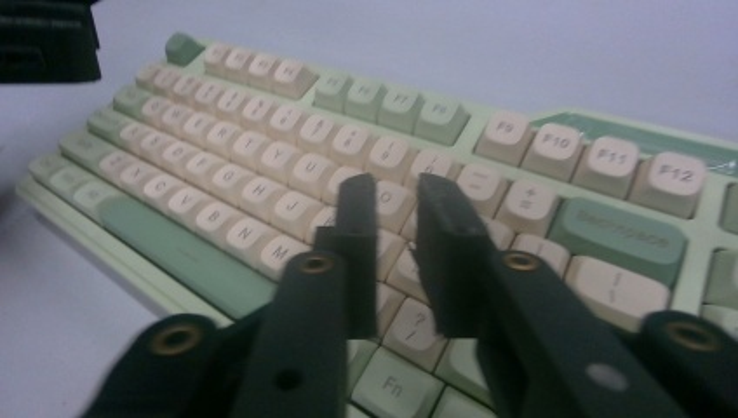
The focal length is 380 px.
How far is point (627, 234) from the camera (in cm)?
11.7
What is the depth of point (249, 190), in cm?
16.0
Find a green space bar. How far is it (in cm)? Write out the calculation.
Position in the image: (221, 279)
Edges: (172, 274), (196, 235)
Span in pixels = sqrt((196 - 172)^2 + (274 - 235)^2) = 46 px
Physical span: about 1.7 cm
Distance = focal length * physical span / span in pixels = 380 * 1.7 / 46 = 14.0 cm
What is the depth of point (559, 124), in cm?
14.1
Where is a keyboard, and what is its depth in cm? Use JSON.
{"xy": [190, 180], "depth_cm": 17.7}
